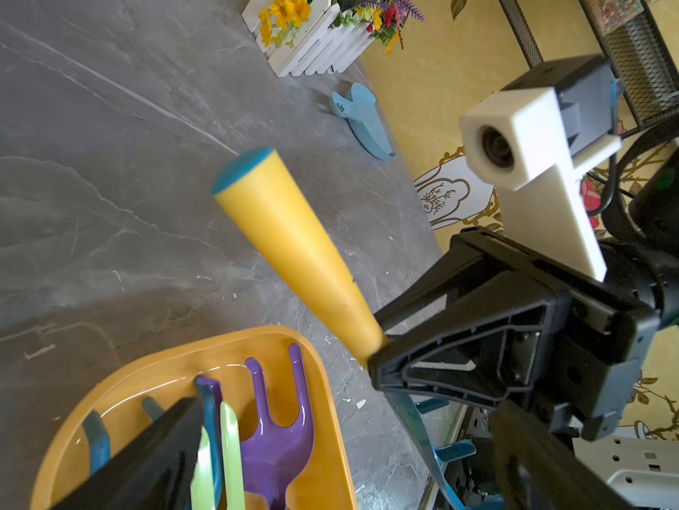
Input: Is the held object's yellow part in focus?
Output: Yes, the yellow part looks reasonably sharp.
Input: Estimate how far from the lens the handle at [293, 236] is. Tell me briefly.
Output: Looking through the camera, the handle at [293, 236] is about 9.6 centimetres away.
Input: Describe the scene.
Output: A black robotic gripper with a white-housed camera holds an object with a yellow handle above a grey, veined surface. Below is an orange-yellow bin with purple, green and blue plastic items in it. Flowers in a white picket-style planter and a blue item sit further back, near a yellowish patterned backdrop.
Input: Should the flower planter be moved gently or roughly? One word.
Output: Gently
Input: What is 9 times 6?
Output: 9 times 6 is 54.
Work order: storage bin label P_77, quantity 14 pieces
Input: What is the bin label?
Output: The bin label is P_77.
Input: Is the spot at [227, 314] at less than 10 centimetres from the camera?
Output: no
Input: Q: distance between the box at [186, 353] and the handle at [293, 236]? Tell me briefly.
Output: The handle at [293, 236] lies at a distance from the box at [186, 353] of about 12.1 centimetres.
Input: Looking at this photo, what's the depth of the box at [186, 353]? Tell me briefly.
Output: From the viewpoint of this photo, the box at [186, 353] is 17.3 centimetres away.
